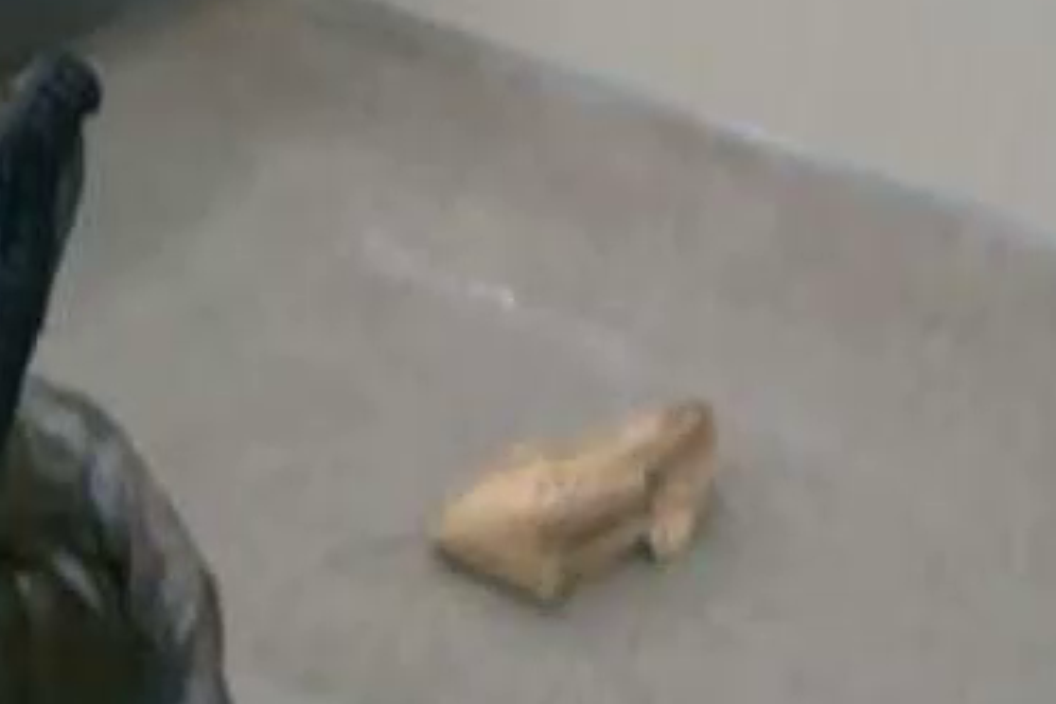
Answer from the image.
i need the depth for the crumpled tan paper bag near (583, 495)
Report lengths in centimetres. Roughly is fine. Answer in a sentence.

The crumpled tan paper bag near (583, 495) appears at a camera distance of 85 cm.

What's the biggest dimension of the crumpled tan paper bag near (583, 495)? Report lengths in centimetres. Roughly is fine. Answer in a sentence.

The real-world length of the crumpled tan paper bag near (583, 495) comes to approximately 19 cm.

